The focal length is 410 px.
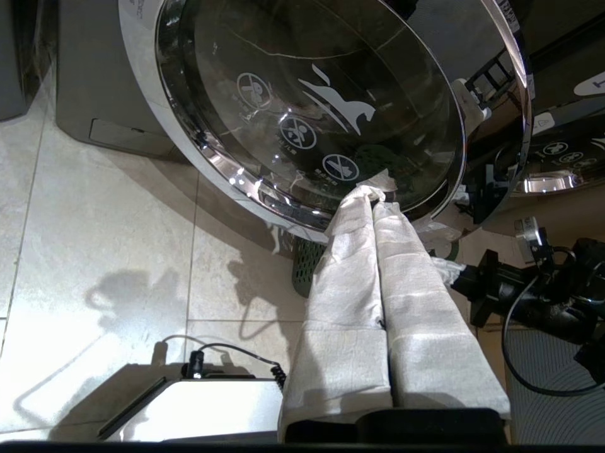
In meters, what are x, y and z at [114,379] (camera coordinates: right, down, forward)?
(-0.404, 0.331, 0.910)

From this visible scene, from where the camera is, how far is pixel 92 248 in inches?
37.44

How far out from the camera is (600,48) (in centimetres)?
63.0

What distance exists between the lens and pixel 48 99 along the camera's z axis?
983 millimetres

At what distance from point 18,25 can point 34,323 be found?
555 millimetres

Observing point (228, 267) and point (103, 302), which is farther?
point (228, 267)

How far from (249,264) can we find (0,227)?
536mm

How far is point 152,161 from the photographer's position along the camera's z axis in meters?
1.063

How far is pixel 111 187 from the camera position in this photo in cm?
100.1

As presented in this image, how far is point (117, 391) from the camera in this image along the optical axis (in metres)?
0.907

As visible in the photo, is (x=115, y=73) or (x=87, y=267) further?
(x=87, y=267)

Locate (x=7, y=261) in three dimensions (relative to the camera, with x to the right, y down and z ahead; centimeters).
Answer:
(-59.5, 7.1, 87.2)

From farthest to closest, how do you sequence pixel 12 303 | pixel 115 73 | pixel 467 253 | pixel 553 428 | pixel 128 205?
pixel 467 253 > pixel 553 428 > pixel 128 205 > pixel 12 303 > pixel 115 73

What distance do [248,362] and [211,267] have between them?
0.260 meters

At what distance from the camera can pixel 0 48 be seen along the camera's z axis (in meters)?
0.710

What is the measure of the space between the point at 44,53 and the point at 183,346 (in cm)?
72.8

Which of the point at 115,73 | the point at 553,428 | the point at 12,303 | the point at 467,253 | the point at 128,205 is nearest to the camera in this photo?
the point at 115,73

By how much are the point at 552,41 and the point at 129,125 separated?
0.813 m

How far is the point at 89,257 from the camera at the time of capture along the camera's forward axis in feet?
3.092

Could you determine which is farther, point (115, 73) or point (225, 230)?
point (225, 230)

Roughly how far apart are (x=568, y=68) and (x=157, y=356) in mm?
1016

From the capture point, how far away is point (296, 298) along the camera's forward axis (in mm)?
1157

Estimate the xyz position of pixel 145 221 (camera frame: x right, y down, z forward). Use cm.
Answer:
(-37.7, -1.2, 101.9)
